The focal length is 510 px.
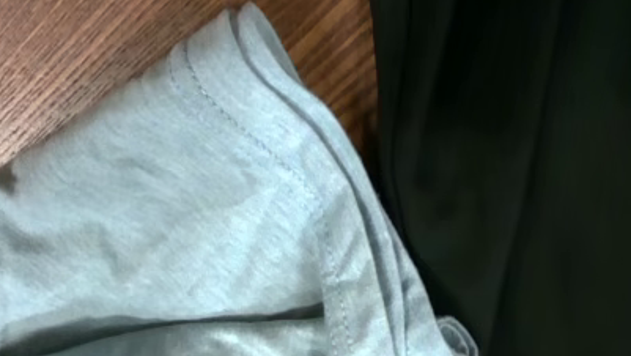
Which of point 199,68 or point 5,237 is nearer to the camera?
point 199,68

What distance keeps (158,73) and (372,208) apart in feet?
0.25

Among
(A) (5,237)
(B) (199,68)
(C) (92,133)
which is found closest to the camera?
(B) (199,68)

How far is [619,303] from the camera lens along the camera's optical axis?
0.617ft

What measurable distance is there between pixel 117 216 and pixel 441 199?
10.9 centimetres

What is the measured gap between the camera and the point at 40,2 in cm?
15.7

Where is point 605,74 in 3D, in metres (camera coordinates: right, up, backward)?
(0.089, 0.032, -0.155)

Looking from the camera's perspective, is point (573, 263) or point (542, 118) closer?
point (542, 118)

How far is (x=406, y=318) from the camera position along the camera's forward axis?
0.17 m

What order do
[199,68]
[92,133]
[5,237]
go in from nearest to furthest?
[199,68] → [92,133] → [5,237]

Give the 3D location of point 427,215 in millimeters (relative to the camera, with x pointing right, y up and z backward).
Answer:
(36, -12, -161)

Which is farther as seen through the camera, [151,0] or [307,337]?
[307,337]

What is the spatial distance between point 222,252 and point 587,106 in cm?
13.0

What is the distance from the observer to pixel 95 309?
0.19 metres

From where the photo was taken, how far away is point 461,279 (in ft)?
0.56

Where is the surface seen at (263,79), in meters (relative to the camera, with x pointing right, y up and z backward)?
(-0.014, 0.026, -0.137)

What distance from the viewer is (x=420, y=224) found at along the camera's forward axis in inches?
6.42

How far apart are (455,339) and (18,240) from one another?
0.16 metres

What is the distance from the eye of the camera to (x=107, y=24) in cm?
15.9

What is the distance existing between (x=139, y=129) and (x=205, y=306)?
0.07 m

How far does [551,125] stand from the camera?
15.7 cm

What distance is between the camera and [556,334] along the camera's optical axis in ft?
0.64

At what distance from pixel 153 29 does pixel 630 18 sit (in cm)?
14.2
